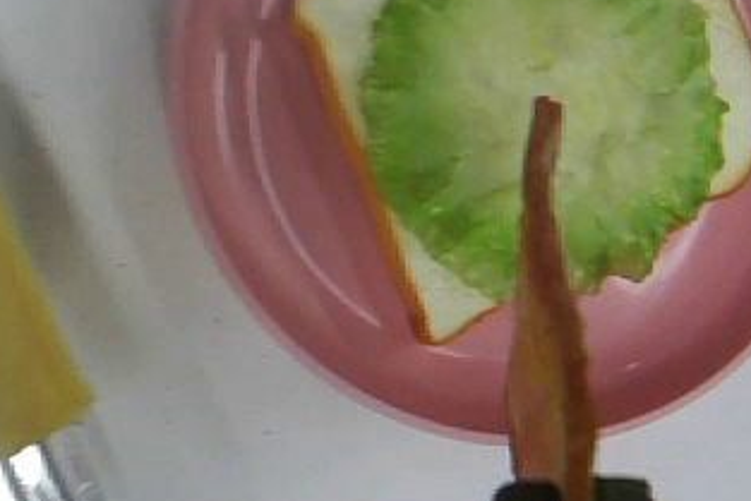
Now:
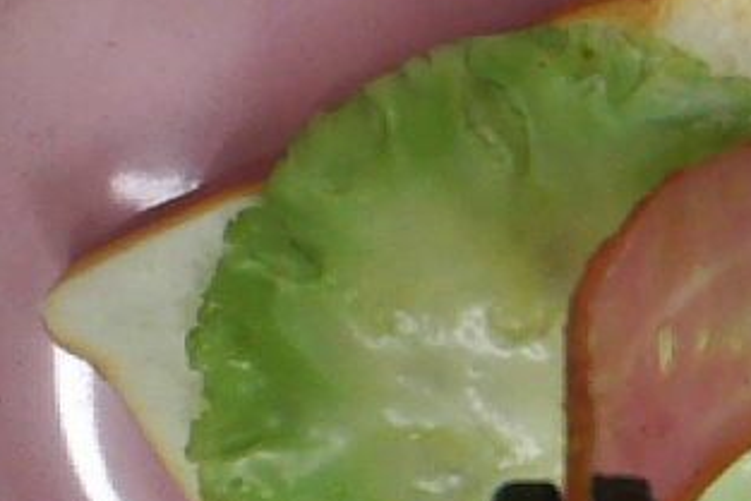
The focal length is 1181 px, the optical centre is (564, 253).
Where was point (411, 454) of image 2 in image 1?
[471, 113]
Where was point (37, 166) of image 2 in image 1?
out of view
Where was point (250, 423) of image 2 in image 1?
[393, 76]
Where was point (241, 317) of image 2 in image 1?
[397, 22]
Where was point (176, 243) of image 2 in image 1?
out of view
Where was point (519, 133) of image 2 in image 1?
out of view
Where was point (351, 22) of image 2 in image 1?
out of view
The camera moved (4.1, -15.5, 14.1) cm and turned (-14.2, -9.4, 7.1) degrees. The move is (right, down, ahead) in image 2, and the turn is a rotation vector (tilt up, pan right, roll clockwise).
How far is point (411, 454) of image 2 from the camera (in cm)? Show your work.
Same point in image 1: (471, 113)
Lens distortion: small
Corrected for the turn = (471, 113) rotated by (14.2, 9.4, -7.1) degrees = (629, -198)
Parallax in y = -198 - 454 = -652 px
Pixels from centre = -198 - 253 = -451 px
Depth = (focal length * move down - pixels from centre * move ahead) / parallax = (1181 * (-15.5) - (-451) * 14.1) / (-652) = (-18305.5 - (-6359.1)) / (-652) = -11946.4 / (-652) = 18.3 cm
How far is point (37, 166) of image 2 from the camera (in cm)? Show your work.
Same point in image 1: out of view, so can't triangulate
Depth ~ 19.1 cm
